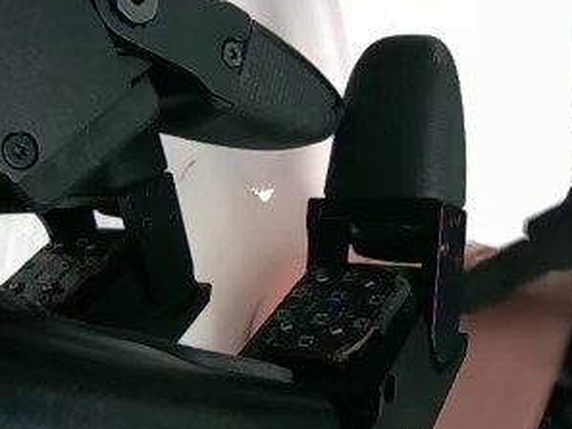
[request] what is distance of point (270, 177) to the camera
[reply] 34.9 cm
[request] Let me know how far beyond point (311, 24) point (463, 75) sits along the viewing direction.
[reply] 15.1 cm
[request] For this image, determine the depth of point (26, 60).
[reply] 8.2 cm
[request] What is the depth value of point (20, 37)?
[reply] 8.2 cm
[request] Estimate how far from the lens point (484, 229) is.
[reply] 61.1 cm
